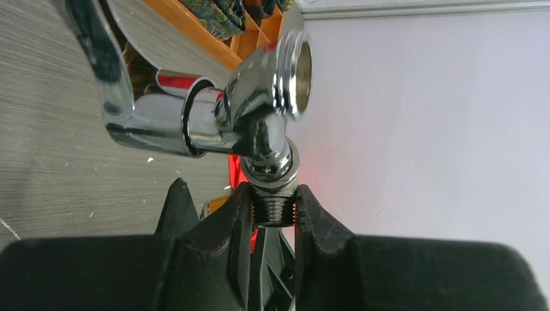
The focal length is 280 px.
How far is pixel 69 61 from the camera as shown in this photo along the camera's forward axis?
294 mm

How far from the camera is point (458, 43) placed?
0.750 m

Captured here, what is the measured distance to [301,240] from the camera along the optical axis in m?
0.091

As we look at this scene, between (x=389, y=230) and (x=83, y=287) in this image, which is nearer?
(x=83, y=287)

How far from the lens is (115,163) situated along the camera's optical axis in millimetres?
362

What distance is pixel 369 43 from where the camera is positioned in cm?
83.8

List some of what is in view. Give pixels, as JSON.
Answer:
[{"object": "shiny silver water faucet", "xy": [253, 110]}]

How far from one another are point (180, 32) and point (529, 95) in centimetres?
81.5

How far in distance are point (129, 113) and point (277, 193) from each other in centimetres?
6.7

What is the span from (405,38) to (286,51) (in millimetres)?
863

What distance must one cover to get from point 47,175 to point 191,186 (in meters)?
0.234

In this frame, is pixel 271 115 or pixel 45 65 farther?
pixel 45 65

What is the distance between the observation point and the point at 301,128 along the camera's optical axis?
88.8 cm

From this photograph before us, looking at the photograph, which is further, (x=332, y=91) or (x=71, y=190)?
(x=332, y=91)

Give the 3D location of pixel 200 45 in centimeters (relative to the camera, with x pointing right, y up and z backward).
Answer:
(-12.5, 18.8, -46.7)

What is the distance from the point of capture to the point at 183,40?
1.437ft

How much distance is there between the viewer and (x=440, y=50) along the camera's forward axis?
0.765 metres

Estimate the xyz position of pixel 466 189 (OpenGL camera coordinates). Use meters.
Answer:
(0.492, -0.083, -0.711)
